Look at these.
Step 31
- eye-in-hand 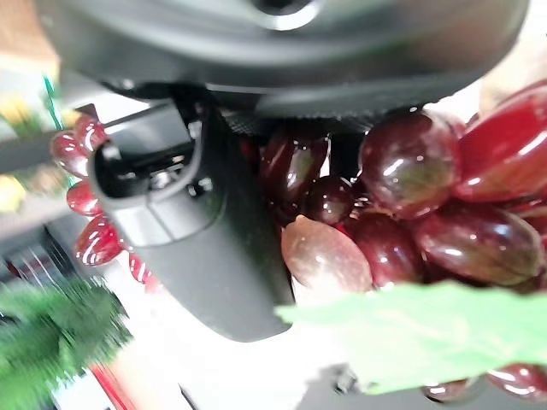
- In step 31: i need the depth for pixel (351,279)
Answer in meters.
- 0.082 metres
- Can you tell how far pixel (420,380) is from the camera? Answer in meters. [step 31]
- 0.099 metres
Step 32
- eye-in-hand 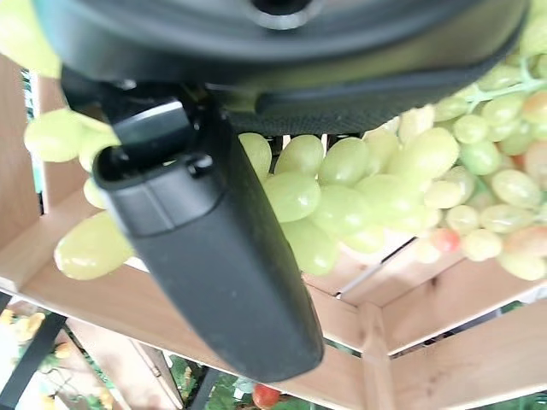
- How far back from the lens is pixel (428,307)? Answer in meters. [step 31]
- 0.077 metres
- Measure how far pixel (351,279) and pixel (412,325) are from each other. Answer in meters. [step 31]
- 0.024 metres
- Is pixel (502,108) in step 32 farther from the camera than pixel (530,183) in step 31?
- Yes
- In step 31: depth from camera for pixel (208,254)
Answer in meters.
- 0.067 metres
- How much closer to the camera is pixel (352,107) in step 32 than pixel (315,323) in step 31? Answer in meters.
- 0.029 metres
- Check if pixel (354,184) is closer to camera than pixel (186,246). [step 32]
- No
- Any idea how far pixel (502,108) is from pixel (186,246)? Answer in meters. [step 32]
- 0.191 metres
